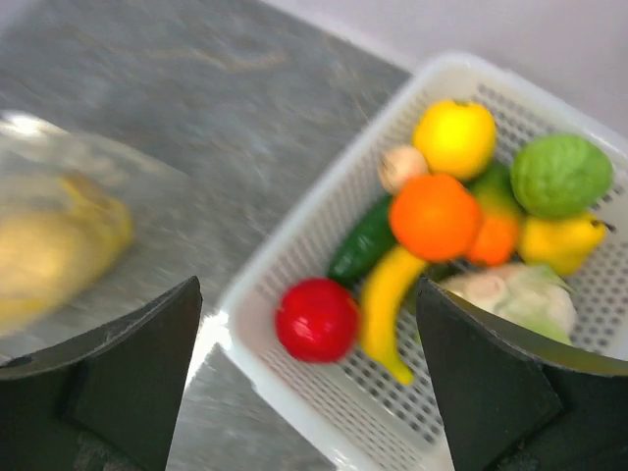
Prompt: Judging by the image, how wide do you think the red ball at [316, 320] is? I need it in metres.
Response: 0.073 metres

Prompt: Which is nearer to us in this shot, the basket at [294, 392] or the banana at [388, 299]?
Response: the basket

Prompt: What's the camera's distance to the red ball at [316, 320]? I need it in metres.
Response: 0.312 metres

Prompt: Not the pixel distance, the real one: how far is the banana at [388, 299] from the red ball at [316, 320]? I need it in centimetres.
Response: 8.0 centimetres

